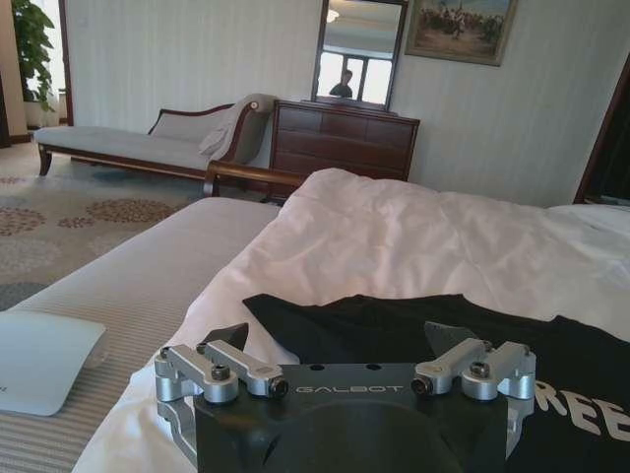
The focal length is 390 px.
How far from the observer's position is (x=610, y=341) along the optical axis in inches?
23.93

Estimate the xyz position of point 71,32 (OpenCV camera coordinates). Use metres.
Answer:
(-2.279, -1.938, 3.560)

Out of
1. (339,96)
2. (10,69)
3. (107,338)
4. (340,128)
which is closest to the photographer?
(107,338)

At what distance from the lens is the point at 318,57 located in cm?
335.3

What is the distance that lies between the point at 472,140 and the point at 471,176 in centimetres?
32.7

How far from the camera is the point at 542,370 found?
50.4cm

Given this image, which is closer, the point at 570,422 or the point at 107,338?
the point at 570,422

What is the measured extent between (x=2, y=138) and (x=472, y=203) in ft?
15.21

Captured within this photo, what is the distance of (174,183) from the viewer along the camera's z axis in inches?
139.67

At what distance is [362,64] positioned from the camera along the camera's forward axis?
3.36m

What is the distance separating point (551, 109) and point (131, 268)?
3603 millimetres

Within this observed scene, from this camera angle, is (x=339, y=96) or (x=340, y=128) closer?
(x=340, y=128)

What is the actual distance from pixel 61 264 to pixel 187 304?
1417 millimetres

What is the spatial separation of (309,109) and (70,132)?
6.557ft

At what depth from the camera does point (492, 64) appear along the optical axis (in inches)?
127.89

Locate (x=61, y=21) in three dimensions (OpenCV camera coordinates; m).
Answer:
(-2.359, -2.029, 3.545)

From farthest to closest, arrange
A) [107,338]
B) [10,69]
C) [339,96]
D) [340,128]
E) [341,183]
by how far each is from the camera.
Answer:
[10,69]
[339,96]
[340,128]
[341,183]
[107,338]

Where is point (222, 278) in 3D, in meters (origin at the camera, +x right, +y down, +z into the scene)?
(-0.144, 0.057, 0.591)

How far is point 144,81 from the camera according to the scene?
3.64 metres

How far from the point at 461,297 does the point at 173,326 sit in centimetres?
55.3

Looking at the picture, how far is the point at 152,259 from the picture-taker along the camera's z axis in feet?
3.46

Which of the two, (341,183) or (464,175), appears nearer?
(341,183)

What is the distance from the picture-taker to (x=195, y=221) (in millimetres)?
1388
